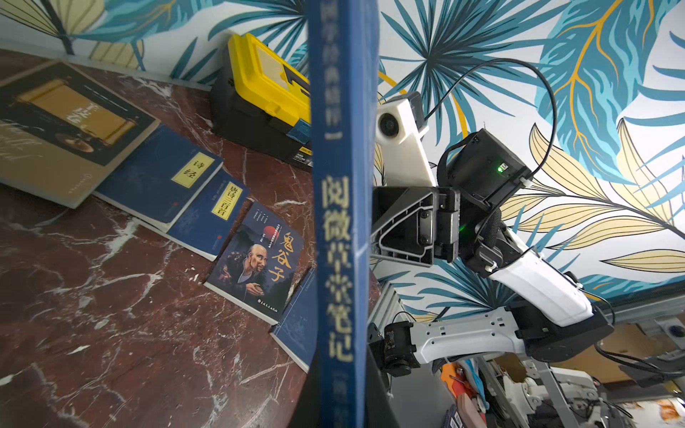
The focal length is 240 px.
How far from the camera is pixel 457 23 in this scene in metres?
0.609

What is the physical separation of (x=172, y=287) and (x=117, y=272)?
6.7 centimetres

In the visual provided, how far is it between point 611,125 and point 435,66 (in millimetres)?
410

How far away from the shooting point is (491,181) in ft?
0.844

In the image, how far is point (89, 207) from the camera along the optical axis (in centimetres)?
32.9

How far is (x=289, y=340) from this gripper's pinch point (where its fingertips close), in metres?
0.410

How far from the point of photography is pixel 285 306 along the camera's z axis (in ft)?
1.614

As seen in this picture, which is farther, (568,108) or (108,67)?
(568,108)

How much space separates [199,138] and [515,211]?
2.640 ft

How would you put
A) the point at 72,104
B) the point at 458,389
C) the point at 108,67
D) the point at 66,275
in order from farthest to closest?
1. the point at 458,389
2. the point at 108,67
3. the point at 72,104
4. the point at 66,275

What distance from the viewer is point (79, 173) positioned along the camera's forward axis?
12.44 inches

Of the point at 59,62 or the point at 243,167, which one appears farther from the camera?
the point at 243,167

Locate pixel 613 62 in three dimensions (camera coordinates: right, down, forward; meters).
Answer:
(0.574, -0.298, 0.506)

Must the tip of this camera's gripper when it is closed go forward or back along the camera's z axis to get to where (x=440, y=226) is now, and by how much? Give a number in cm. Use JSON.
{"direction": "forward", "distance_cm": 12.8}

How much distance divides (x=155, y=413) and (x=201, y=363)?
6.5 centimetres

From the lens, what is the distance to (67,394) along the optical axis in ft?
0.809

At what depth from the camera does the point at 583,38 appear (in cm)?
51.7

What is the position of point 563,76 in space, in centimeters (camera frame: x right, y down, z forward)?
(50.4, -29.2, 54.4)

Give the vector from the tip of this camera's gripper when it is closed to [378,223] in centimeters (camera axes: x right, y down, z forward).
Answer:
(2.8, -4.3, 9.2)

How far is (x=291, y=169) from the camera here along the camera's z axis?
0.734 m

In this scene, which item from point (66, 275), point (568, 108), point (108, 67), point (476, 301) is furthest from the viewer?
point (476, 301)

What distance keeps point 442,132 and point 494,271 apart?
1.559ft

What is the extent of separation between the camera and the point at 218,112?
1.804ft

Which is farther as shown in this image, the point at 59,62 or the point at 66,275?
the point at 59,62

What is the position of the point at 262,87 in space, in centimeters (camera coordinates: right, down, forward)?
(-16.3, -24.3, 49.4)

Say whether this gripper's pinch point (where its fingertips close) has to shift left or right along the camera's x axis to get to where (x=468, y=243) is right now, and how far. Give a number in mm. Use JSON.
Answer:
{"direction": "right", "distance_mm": 157}

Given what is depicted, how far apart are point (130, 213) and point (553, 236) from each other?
35.74 inches
